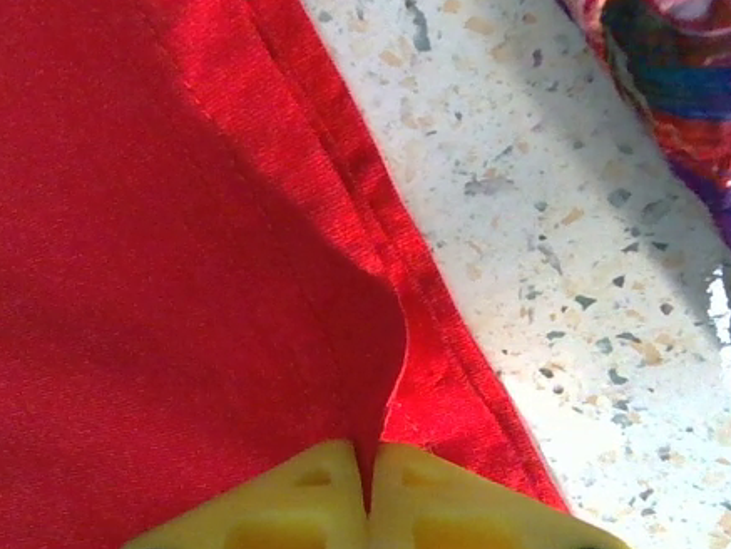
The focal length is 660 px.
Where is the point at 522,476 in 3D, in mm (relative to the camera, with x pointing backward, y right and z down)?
(-111, 26, 33)

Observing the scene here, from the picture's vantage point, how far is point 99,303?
0.382ft

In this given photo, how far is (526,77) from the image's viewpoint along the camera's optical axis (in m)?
0.091

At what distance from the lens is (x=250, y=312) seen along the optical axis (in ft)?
0.366

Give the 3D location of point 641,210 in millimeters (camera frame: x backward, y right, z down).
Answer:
(-93, 39, -9)

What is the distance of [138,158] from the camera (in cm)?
10.7

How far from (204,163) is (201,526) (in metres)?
0.058

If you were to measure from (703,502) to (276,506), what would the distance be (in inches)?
2.83

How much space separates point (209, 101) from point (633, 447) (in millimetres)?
87

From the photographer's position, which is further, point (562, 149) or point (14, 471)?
point (14, 471)

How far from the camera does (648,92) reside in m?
0.063

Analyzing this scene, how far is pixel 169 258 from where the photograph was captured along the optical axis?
0.111 m

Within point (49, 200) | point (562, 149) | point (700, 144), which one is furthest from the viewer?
point (49, 200)

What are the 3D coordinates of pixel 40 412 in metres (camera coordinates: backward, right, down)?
(-0.124, -0.061, 0.026)

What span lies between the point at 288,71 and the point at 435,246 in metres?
0.035

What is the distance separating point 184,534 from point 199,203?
5.6cm

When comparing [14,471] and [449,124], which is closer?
[449,124]

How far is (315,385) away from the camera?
0.112 meters

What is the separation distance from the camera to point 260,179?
10.4 centimetres

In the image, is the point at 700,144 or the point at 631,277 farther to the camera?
the point at 631,277

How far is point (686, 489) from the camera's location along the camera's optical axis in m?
0.106

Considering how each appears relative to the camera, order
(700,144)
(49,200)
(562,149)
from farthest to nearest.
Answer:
(49,200) → (562,149) → (700,144)

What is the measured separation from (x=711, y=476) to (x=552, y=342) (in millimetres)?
33
